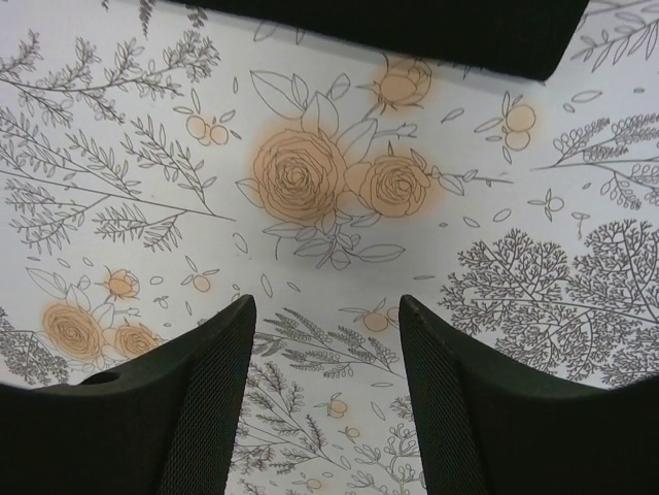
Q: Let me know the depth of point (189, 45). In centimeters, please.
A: 15.8 centimeters
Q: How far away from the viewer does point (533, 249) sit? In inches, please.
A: 6.5 inches
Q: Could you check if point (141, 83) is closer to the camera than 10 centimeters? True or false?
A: false
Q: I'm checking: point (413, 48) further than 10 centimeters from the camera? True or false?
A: true
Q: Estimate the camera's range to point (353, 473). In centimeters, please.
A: 24.2 centimeters
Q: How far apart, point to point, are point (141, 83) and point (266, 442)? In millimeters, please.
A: 206 millimeters
